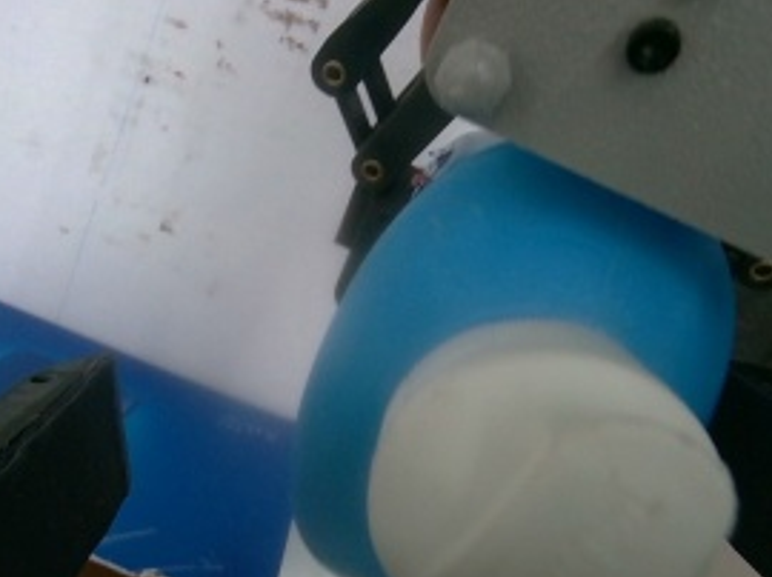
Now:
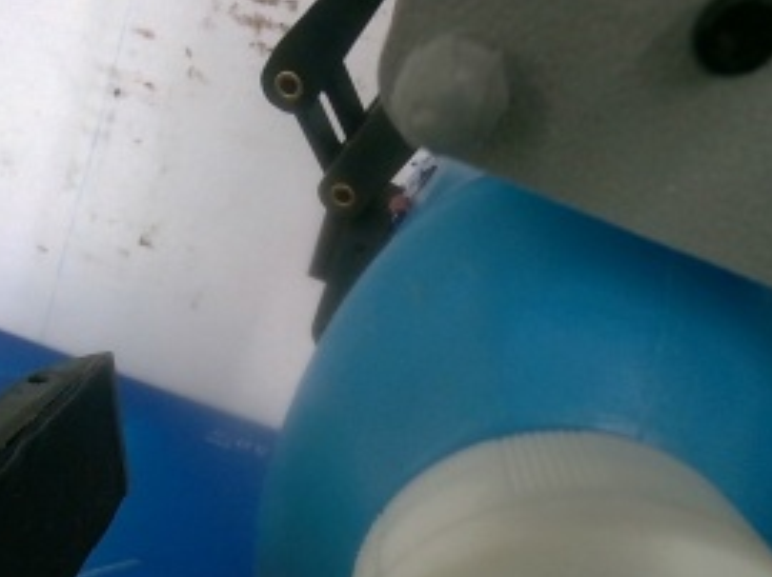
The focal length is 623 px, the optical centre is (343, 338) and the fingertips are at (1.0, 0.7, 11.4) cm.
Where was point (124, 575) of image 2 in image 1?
[143, 542]
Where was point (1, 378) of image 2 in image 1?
[19, 355]
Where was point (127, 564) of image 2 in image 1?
[145, 532]
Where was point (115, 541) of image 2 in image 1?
[133, 510]
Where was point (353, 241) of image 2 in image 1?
[377, 211]
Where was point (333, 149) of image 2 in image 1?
[365, 132]
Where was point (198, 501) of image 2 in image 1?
[212, 479]
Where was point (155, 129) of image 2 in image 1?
[182, 117]
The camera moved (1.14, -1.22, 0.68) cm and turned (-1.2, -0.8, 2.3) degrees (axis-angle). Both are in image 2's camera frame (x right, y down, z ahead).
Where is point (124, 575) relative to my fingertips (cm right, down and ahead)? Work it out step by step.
Same point in image 1: (143, 542)
Lens distortion: small
Corrected for the turn = (143, 542) rotated by (1.2, 0.8, -2.3) degrees = (162, 534)
Parallax in y = 534 − 575 = -41 px
Pixels from centre = 534 − 338 = 196 px
Depth = (focal length × move down − pixels from centre × move ahead) / parallax = (623 × (-1.22) − 196 × 0.68) / (-41) = (-760.06 − 133.28) / (-41) = -893.34 / (-41) = 21.8 cm
Right of the camera = (x − centre x) × depth / focal length = (124 − 343) × 21.8 / 623 = -7.7 cm
Down from the camera = (y − centre y) × depth / focal length = (575 − 338) × 21.8 / 623 = 8.3 cm
Offset = (right, down, depth) − fingertips = (-7.7, 8.3, 21.8) − (1.0, 0.7, 11.4) = (-8.7, 7.6, 10.4) cm
If I closed now, would that point be between the fingertips? no
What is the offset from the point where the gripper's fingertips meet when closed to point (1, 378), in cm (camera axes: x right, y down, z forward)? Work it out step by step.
Same point in image 1: (19, 355)
Lens distortion: small
Corrected for the turn = (19, 355) rotated by (1.2, 0.8, -2.3) degrees = (31, 355)
Parallax in x = 31 − 1 = 30 px
Pixels from centre = 31 − 343 = -312 px
Depth = (focal length × move right − pixels from centre × move ahead) / parallax = (623 × 1.14 − (-312) × 0.68) / 30 = (710.22 − (-212.16)) / 30 = 922.38 / 30 = 30.7 cm
Right of the camera = (x − centre x) × depth / focal length = (1 − 343) × 30.7 / 623 = -16.9 cm
Down from the camera = (y − centre y) × depth / focal length = (378 − 338) × 30.7 / 623 = 2.0 cm
Offset = (right, down, depth) − fingertips = (-16.9, 2.0, 30.7) − (1.0, 0.7, 11.4) = (-17.9, 1.3, 19.3) cm
If I closed now, would that point be between the fingertips? no
